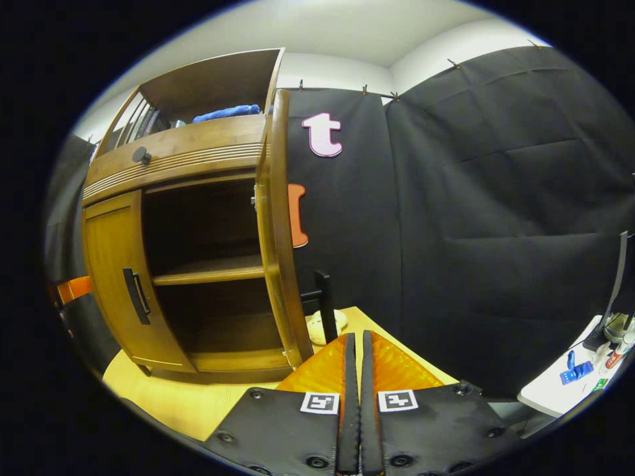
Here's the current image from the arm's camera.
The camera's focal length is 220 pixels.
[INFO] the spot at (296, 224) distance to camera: 99 centimeters
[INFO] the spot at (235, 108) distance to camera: 41 centimeters
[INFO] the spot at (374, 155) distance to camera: 103 centimeters
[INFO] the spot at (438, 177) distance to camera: 81 centimeters
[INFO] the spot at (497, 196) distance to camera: 55 centimeters
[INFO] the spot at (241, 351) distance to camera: 53 centimeters
